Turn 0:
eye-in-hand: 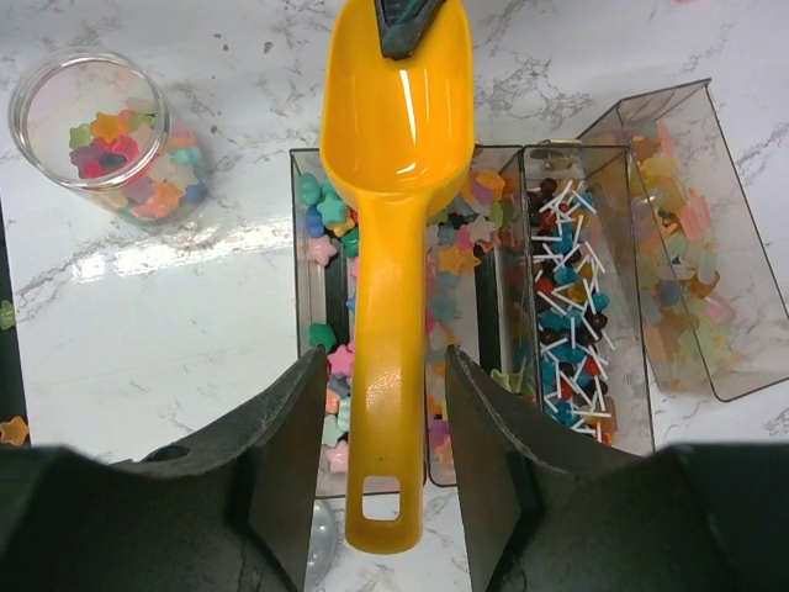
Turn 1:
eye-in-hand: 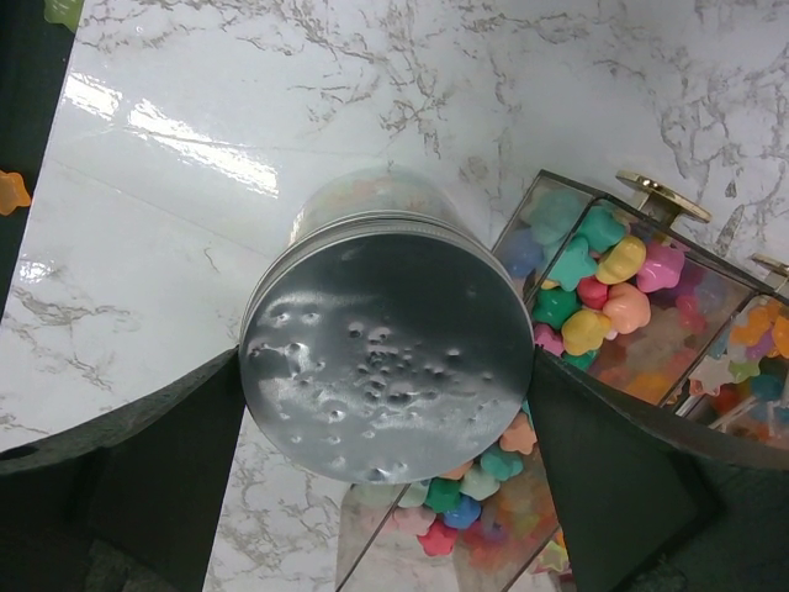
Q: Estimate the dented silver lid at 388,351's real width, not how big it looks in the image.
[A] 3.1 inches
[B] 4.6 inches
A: A
